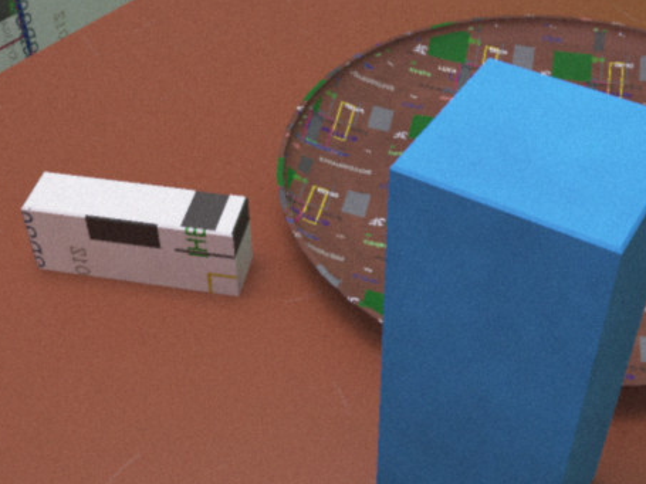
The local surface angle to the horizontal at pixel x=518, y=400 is 90 degrees.
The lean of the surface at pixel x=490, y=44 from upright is 70 degrees.
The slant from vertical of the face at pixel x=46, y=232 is 0 degrees.
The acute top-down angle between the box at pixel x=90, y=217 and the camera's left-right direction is 11 degrees.
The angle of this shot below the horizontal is 43 degrees.
